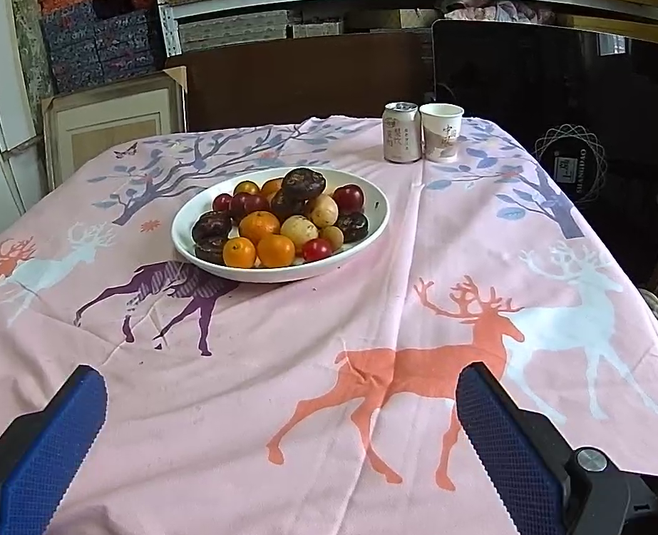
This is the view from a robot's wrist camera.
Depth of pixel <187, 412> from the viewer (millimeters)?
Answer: 300
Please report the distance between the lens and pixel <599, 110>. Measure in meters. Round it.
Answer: 1.21
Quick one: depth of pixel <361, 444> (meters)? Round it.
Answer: 0.28
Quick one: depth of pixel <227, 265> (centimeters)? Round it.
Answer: 44
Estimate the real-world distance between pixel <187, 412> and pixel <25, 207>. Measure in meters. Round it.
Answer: 1.66
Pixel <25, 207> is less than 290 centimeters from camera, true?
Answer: yes
